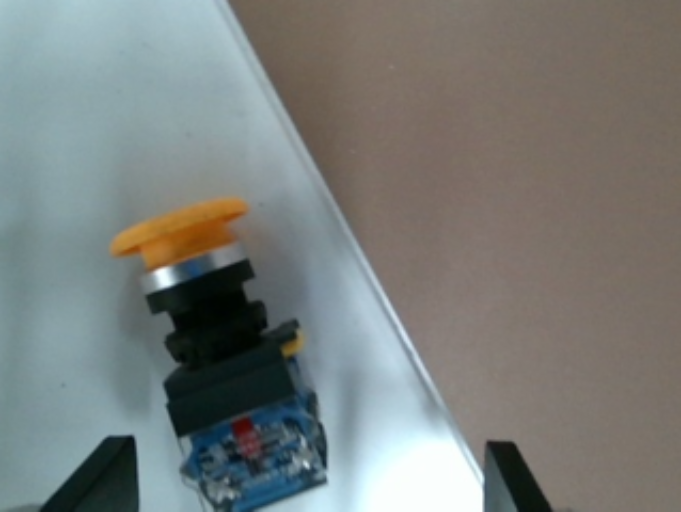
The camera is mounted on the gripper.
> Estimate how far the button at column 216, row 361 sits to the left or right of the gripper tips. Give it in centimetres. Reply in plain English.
Close to 2.5 centimetres to the left.
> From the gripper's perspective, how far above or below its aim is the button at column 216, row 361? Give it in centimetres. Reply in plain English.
It's 3.0 centimetres up.
